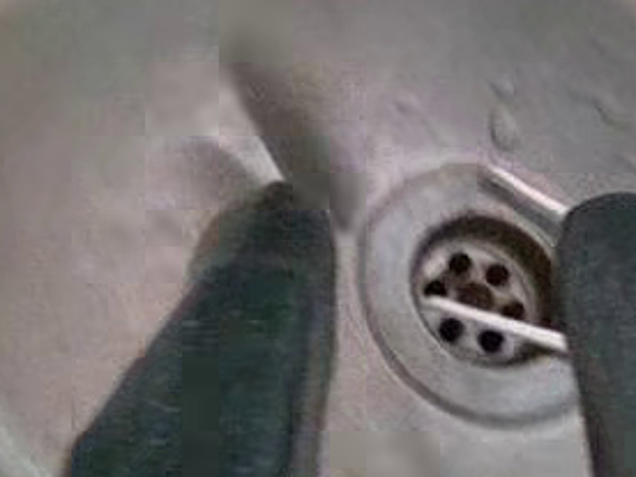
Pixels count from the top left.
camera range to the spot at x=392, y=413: 25.7 cm
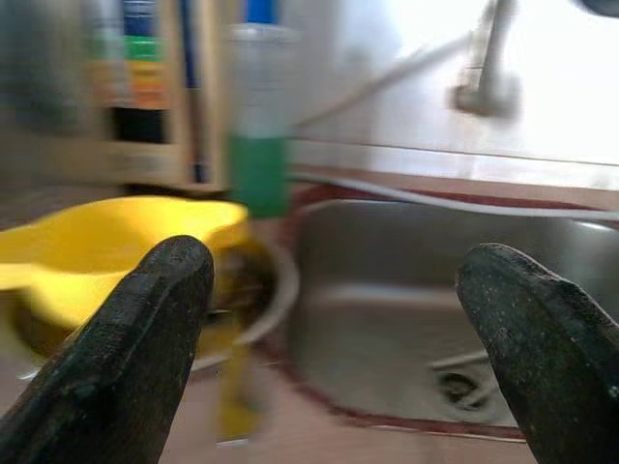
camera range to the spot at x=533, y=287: 7.4 cm
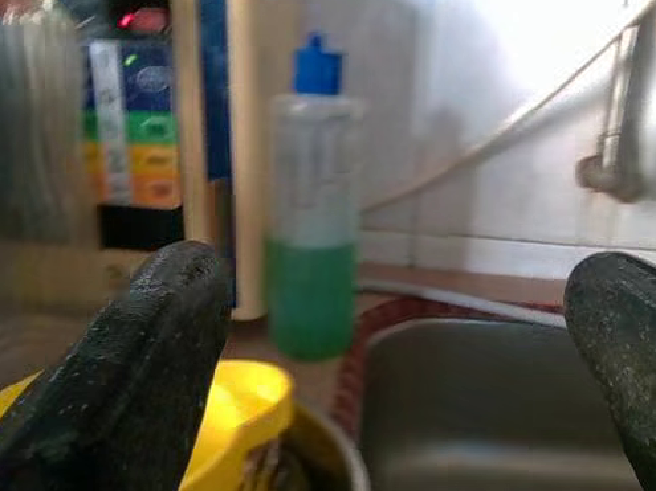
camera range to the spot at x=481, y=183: 48.2 cm
